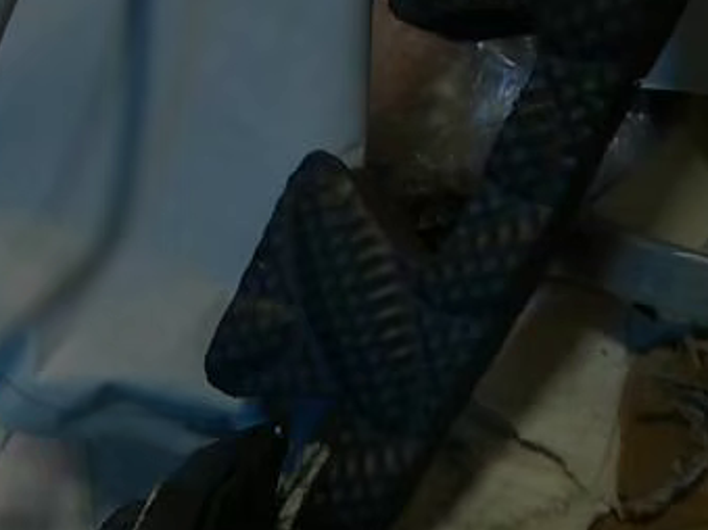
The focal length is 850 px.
I'm trying to figure out if the point at [533, 101] or the point at [635, 322] is closer to the camera. Which?
=> The point at [533, 101]
Estimate the camera's range to the point at [159, 140]. Use centimetres. Round it.
=> 12 centimetres
is the point at [514, 295] behind the point at [176, 55] depth-wise
(yes/no)
=> No
The point at [308, 245] — depth? Use centimetres. Round it.
=> 11 centimetres
So how far away from us is the point at [356, 30] in this picture? Use centimetres. Round it.
=> 12 centimetres
distance from the point at [533, 101] to the point at [159, 140]? Use centimetres. Round it.
=> 6 centimetres
